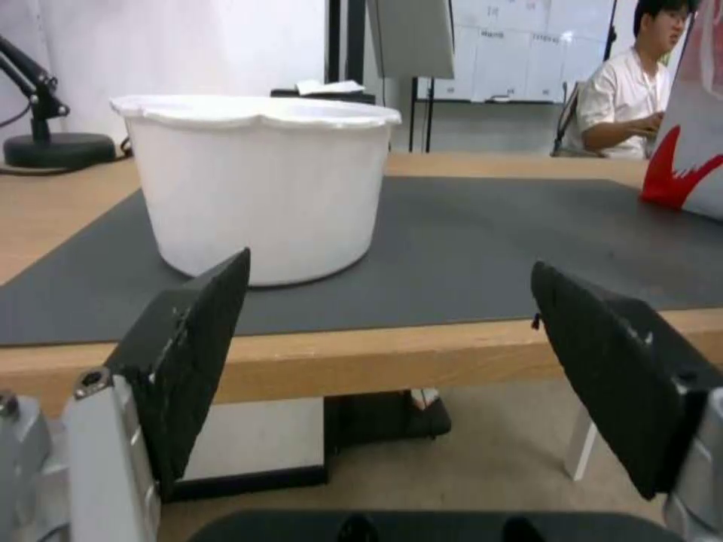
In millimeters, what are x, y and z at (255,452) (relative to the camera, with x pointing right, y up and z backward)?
(-305, -401, -1059)

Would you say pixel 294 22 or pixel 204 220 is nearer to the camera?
pixel 204 220

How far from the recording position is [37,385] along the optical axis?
20.0cm

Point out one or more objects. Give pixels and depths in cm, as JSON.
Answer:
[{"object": "bowl", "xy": [259, 187], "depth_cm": 23.6}]

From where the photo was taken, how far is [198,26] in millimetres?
728

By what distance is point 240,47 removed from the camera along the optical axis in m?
0.751

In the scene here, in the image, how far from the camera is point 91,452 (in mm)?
63

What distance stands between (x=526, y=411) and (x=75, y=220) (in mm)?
1463

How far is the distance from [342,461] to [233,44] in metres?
0.936

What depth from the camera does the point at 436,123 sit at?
3.031 metres

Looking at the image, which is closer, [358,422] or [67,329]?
[67,329]

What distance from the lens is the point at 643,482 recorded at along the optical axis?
81 mm

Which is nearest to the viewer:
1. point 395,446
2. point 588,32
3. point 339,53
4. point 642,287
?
point 642,287

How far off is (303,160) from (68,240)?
0.249 m

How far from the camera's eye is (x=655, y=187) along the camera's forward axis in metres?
0.543

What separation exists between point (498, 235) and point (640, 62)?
2.225m

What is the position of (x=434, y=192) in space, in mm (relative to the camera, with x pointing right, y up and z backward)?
(109, 86, -537)

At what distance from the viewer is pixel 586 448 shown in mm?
1154
